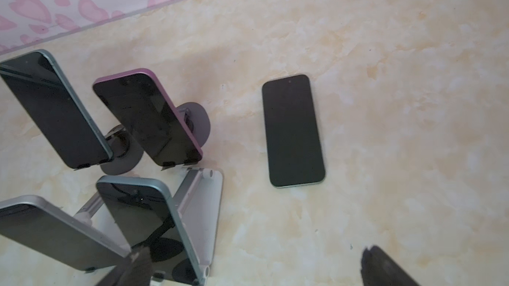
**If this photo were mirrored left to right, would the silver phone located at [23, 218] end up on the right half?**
yes

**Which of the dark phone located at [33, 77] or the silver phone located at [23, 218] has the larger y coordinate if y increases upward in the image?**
the dark phone

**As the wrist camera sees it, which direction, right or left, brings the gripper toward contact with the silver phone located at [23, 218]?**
left

